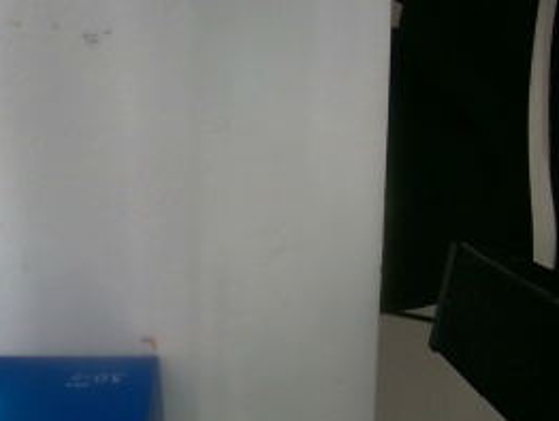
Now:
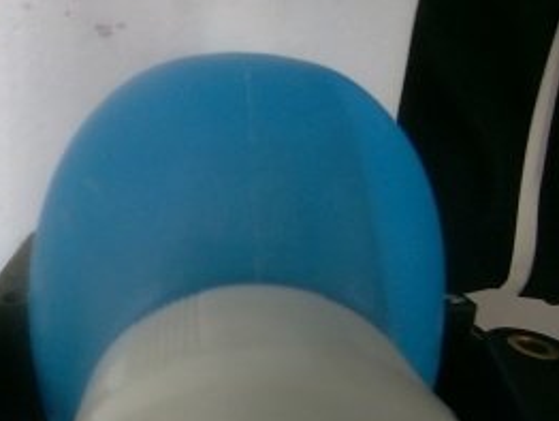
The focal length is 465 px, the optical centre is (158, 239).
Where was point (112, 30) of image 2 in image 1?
[98, 38]
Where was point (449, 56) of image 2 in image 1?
[436, 43]
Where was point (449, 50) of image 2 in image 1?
[435, 37]
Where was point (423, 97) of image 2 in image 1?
[417, 86]
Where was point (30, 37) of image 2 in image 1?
[22, 52]
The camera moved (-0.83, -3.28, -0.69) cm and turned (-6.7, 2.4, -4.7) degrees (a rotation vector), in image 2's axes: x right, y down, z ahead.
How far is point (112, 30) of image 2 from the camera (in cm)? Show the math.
In image 1: (98, 38)
Lens distortion: small
Without the rotation = (98, 38) rotated by (6.7, -2.4, 4.7) degrees = (94, -37)
Shift in y = -37 − 30 = -67 px
Pixels from centre = -37 − 239 = -276 px
Depth = (focal length × move down − pixels from centre × move ahead) ÷ shift = (465 × (-3.28) − (-276) × (-0.69)) ÷ (-67) = (-1525.2 − 190.44) ÷ (-67) = -1715.64 ÷ (-67) = 25.6 cm
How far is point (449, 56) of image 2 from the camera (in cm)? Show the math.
In image 1: (436, 43)
Lens distortion: small
Without the rotation = (436, 43) rotated by (6.7, -2.4, 4.7) degrees = (442, 5)
Shift in y = 5 − 56 = -51 px
Pixels from centre = 5 − 239 = -234 px
Depth = (focal length × move down − pixels from centre × move ahead) ÷ shift = (465 × (-3.28) − (-234) × (-0.69)) ÷ (-51) = (-1525.2 − 161.46) ÷ (-51) = -1686.66 ÷ (-51) = 33.1 cm
